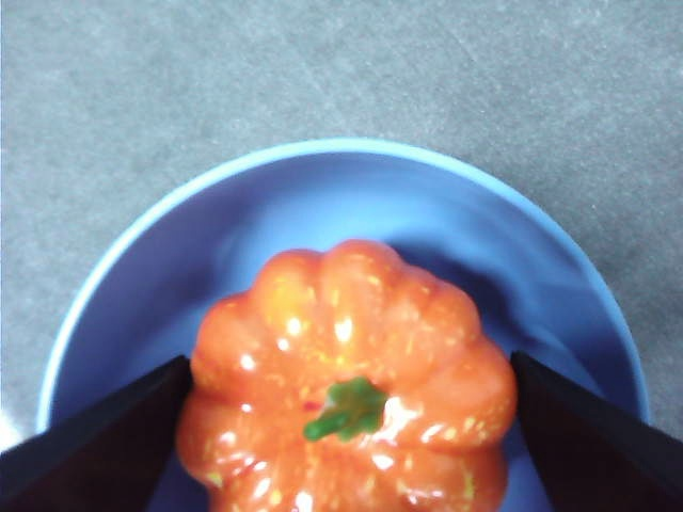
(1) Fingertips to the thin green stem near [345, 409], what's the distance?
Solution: Estimated at 3.1 centimeters.
